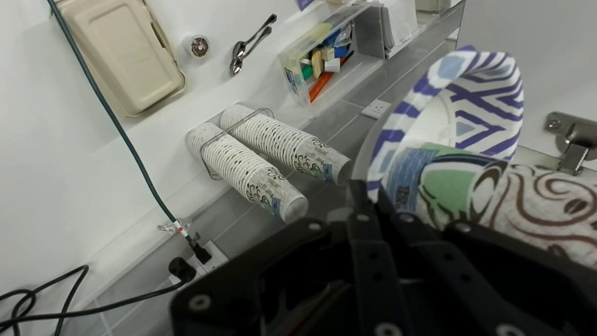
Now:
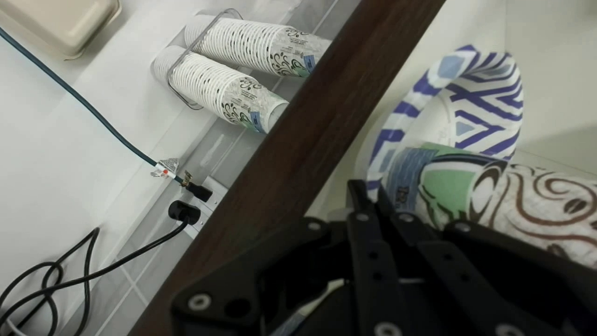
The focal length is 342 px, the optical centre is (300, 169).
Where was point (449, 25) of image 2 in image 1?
hidden
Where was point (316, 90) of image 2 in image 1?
hidden
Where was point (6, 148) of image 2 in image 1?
[42, 175]
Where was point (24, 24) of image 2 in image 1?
[111, 85]
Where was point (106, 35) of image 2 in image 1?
[162, 105]
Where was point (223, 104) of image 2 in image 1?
[248, 185]
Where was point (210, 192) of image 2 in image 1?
[209, 256]
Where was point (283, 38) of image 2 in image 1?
[309, 144]
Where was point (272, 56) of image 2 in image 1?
[297, 156]
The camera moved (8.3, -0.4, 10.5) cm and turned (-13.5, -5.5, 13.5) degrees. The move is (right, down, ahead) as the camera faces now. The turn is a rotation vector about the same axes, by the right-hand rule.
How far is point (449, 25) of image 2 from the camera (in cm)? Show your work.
Same point in image 1: hidden, so can't triangulate
Depth: about 21.6 cm
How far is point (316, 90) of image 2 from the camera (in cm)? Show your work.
Same point in image 1: hidden, so can't triangulate
Depth: about 21.3 cm
